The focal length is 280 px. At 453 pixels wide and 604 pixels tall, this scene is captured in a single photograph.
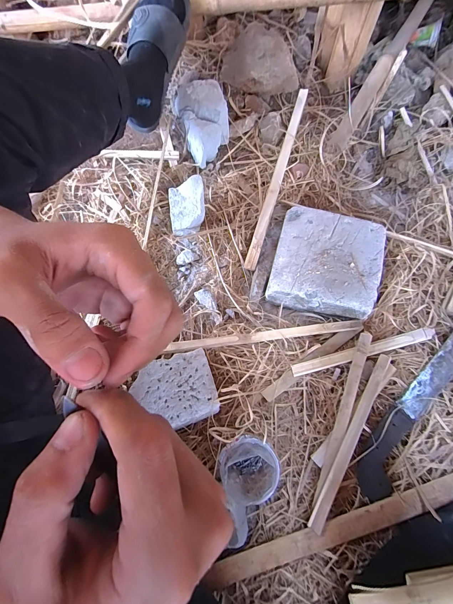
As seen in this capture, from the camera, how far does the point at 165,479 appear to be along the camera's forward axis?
0.103 meters

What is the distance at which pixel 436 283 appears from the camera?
0.569 m

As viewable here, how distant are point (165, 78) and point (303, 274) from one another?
533 millimetres

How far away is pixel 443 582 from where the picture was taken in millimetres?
273

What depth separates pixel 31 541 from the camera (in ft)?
0.322

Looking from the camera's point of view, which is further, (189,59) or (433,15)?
(433,15)

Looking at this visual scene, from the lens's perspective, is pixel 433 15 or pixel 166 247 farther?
pixel 433 15

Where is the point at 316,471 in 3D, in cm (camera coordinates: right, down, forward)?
(15.1, 28.4, 46.8)

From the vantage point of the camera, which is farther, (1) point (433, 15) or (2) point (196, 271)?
(1) point (433, 15)

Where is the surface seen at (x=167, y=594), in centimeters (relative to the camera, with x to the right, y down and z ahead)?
(-2.0, 9.8, 9.3)

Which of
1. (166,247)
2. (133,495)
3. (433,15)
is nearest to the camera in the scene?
(133,495)

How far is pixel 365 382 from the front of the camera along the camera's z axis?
19.84 inches

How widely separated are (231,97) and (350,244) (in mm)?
529

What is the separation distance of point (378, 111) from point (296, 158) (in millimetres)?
288

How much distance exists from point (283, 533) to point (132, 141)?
2.914ft

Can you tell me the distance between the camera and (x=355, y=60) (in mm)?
718

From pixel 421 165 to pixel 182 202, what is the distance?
62.2cm

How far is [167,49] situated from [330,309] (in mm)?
640

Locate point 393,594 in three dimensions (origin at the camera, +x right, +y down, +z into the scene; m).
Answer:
(0.155, 0.272, 0.258)

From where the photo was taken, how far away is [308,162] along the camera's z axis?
698mm

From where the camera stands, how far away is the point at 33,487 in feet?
0.331

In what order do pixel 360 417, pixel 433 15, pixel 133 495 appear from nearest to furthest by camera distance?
pixel 133 495, pixel 360 417, pixel 433 15

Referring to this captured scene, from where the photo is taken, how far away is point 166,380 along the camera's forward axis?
467 mm
